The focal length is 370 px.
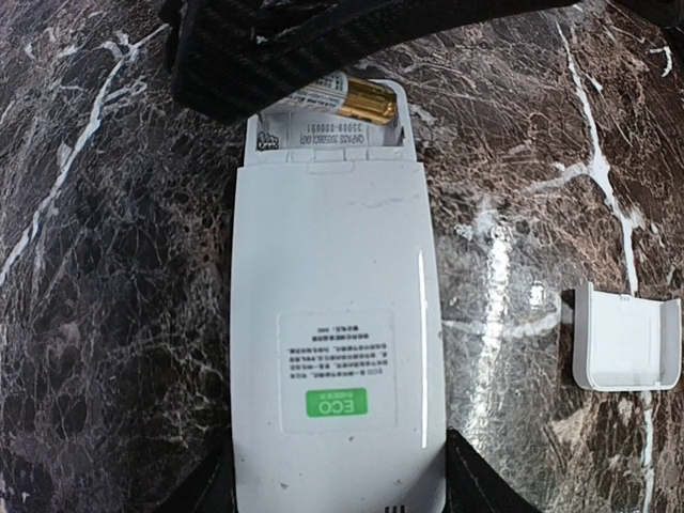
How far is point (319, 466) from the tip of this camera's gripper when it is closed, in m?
0.014

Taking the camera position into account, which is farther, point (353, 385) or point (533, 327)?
point (533, 327)

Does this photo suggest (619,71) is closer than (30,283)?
No

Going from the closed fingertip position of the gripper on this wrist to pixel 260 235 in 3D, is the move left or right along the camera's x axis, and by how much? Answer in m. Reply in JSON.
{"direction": "left", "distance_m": 0.022}

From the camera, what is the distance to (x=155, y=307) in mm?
107

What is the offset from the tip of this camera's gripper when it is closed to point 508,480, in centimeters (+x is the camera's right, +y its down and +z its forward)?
(5.4, 1.8, 0.2)

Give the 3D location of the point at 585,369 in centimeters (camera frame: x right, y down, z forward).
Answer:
(8.2, 3.6, 9.6)

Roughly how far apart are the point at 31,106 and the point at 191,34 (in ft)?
0.528

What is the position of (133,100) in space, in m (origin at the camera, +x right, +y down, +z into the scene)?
(-0.084, -0.066, 0.128)

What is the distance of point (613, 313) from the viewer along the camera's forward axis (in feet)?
0.350

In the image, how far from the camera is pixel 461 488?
7.3cm

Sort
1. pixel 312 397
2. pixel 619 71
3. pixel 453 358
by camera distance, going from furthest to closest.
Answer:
pixel 619 71
pixel 453 358
pixel 312 397

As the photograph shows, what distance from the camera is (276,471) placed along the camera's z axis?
0.261 feet

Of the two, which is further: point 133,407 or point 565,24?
point 565,24

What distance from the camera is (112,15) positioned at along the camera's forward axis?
14.6 cm

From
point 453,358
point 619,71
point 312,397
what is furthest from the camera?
point 619,71

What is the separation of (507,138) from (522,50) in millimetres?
61

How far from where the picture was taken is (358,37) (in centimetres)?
5.4

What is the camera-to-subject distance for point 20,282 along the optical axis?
107 millimetres

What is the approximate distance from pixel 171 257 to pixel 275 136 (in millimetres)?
51

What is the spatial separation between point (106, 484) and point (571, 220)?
0.191 meters

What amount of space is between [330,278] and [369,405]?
3.3 centimetres

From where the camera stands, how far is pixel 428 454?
81 mm

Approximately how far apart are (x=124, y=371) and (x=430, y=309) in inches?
3.74

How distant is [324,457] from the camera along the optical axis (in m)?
0.081

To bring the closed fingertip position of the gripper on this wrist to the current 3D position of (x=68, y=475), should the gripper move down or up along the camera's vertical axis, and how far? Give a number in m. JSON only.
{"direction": "down", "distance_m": 0.022}

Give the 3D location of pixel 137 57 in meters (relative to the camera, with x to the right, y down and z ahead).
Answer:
(-0.090, -0.093, 0.135)
